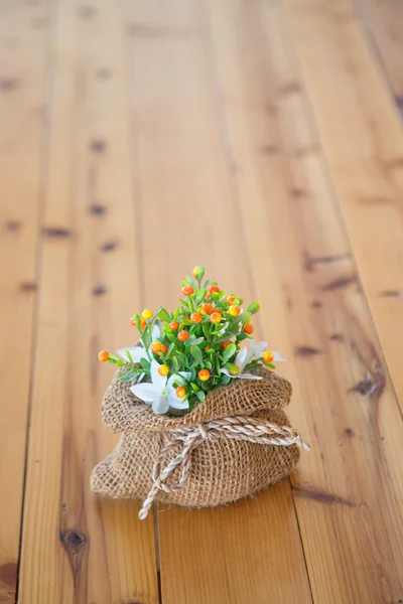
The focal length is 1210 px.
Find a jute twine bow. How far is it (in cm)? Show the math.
Position in the image: (206, 432)
Edge pixels: (153, 472), (292, 428)
Size in the image = sqrt((292 - 153)^2 + (472 - 428)^2) = 146 px
Actual size: about 8.2 cm
Distance = focal length * actual size / size in the image = 1210 * 8.2 / 146 = 68.0 cm
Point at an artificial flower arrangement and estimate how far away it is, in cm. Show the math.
Position in the image: (196, 405)
Edge pixels: (180, 503), (215, 282)
Size in the image = sqrt((215 - 180)^2 + (503 - 282)^2) = 224 px
Actual size: about 12.7 cm
Distance = focal length * actual size / size in the image = 1210 * 12.7 / 224 = 68.6 cm
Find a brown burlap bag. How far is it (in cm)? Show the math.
Position in the image: (199, 446)
Edge pixels: (95, 468), (294, 430)
Size in the image = sqrt((294 - 95)^2 + (468 - 430)^2) = 203 px
Actual size: about 11.6 cm
Distance = focal length * actual size / size in the image = 1210 * 11.6 / 203 = 69.1 cm
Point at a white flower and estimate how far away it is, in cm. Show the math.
Position in the image: (161, 391)
Edge pixels: (131, 387), (187, 401)
Size in the image = sqrt((187 - 131)^2 + (401 - 387)^2) = 58 px
Actual size: about 3.2 cm
Distance = focal length * actual size / size in the image = 1210 * 3.2 / 58 = 66.8 cm
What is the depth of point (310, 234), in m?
0.904
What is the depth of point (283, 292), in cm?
85.9
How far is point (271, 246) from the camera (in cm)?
89.5
